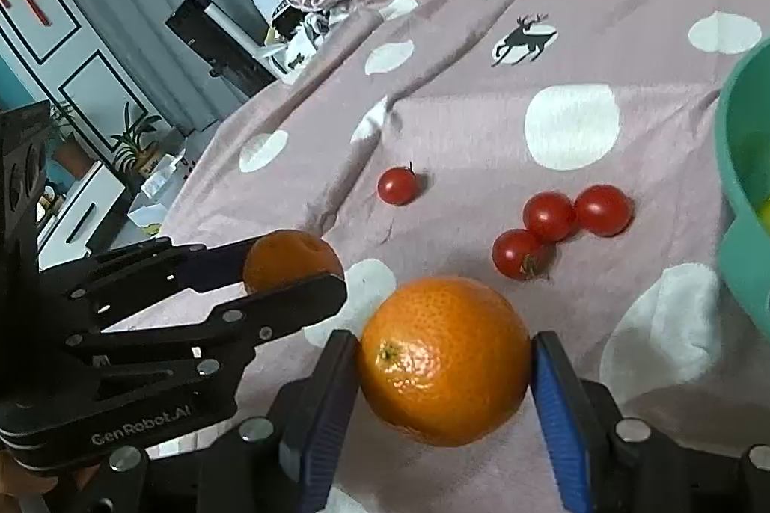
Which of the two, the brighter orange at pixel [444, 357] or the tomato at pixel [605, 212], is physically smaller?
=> the tomato
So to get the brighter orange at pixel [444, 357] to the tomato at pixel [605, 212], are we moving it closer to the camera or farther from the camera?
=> farther
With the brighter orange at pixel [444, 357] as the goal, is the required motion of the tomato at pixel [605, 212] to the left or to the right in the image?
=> left
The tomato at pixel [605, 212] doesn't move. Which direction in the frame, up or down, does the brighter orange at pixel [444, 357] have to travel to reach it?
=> up
